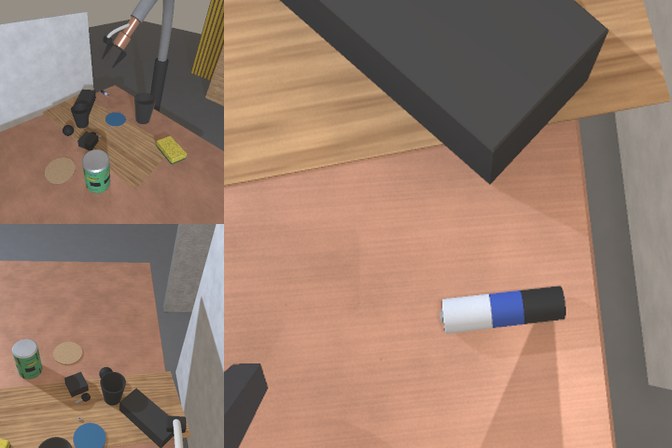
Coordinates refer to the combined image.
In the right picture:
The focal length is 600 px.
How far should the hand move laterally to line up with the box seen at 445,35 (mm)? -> Left 35 millimetres.
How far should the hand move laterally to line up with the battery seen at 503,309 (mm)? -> Left 15 millimetres.
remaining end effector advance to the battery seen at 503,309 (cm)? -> About 12.7 centimetres.
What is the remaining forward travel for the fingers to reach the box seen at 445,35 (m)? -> About 0.162 metres.
